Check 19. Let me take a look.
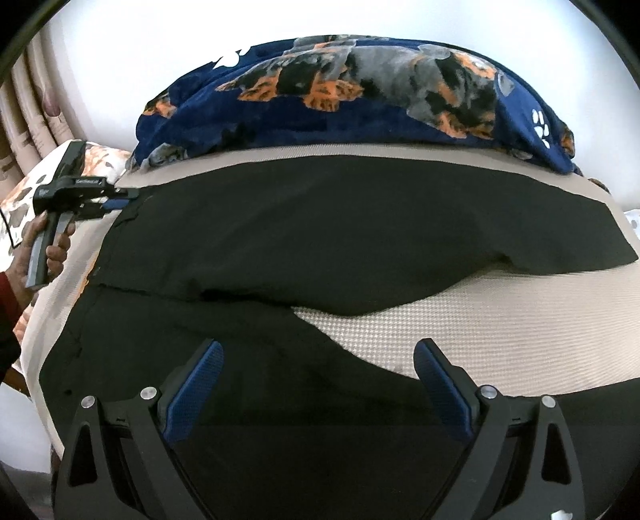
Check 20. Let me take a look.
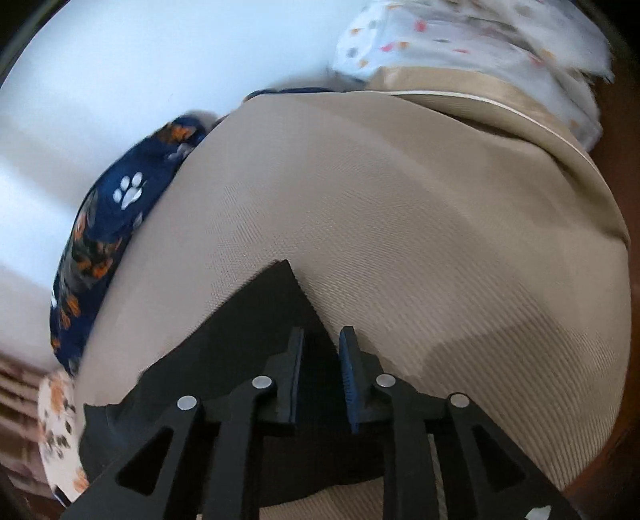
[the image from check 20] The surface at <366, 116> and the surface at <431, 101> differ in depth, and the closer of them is the surface at <366, 116>.
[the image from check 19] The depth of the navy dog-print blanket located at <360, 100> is 25.6 cm.
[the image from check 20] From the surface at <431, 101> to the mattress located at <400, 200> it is 23.4 cm.
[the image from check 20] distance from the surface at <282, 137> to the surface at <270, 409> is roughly 25.7 cm
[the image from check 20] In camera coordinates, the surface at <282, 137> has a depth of 24.0 cm.
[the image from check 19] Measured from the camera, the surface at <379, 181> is 22.7 cm away.
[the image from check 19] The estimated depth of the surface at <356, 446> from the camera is 10.9 cm.
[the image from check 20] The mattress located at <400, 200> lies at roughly 14.0 cm from the camera.
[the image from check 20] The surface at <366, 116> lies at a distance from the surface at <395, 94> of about 13.6 cm.
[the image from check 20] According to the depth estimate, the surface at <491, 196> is 12.6 cm from the camera.
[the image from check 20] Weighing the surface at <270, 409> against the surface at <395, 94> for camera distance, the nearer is the surface at <270, 409>.
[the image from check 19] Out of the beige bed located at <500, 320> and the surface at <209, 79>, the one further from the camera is the surface at <209, 79>.
